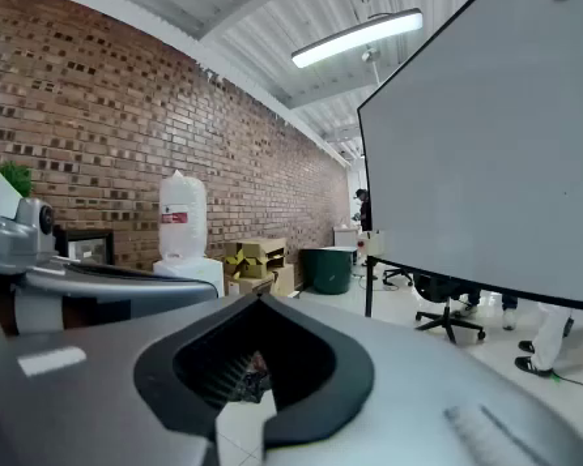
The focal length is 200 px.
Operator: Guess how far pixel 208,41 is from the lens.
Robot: ~1.178 meters
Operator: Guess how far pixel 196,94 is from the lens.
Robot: ~1.248 meters
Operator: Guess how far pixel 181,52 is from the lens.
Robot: ~1.039 meters
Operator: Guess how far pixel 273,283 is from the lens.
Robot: ~1.421 meters
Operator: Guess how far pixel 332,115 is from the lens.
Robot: ~3.318 meters
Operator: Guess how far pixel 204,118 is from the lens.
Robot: ~1.349 meters
